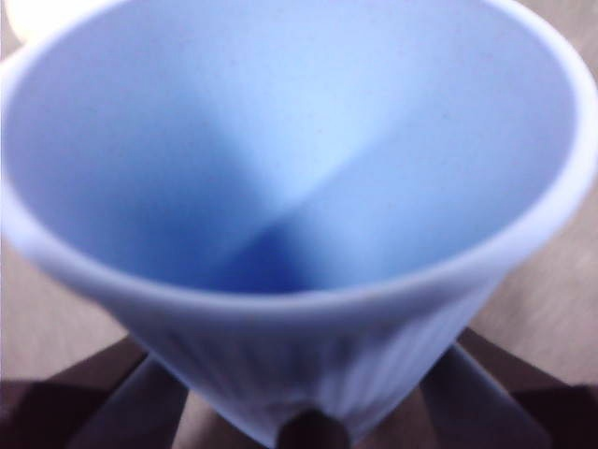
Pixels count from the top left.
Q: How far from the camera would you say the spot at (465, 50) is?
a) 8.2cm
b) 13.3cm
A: a) 8.2cm
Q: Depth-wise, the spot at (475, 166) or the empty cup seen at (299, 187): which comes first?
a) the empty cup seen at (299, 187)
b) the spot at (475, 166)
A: b) the spot at (475, 166)
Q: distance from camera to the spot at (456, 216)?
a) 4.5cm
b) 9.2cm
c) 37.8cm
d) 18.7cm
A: b) 9.2cm
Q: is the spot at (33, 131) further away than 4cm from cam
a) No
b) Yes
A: b) Yes
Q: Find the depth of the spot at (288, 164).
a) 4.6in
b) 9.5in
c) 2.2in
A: a) 4.6in
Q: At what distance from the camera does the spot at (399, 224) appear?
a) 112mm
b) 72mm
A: a) 112mm
